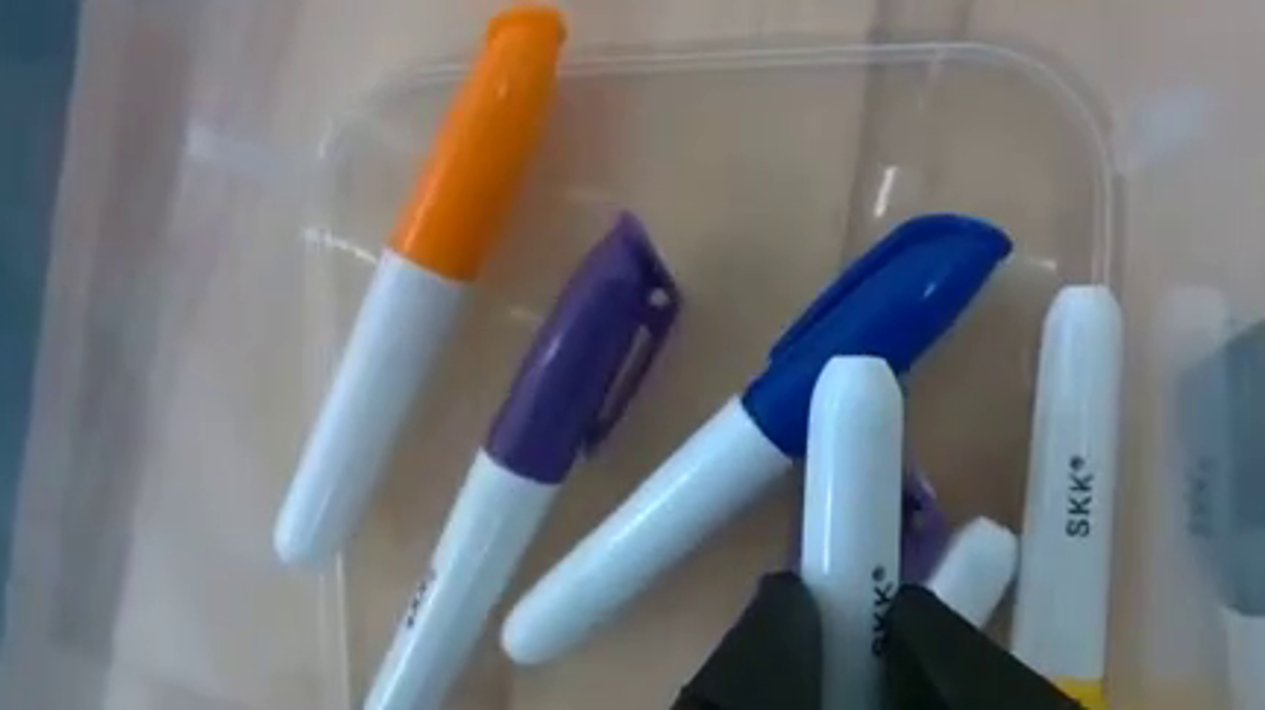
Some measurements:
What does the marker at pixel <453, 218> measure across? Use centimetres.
1.2

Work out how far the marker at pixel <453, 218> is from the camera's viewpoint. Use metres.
0.128

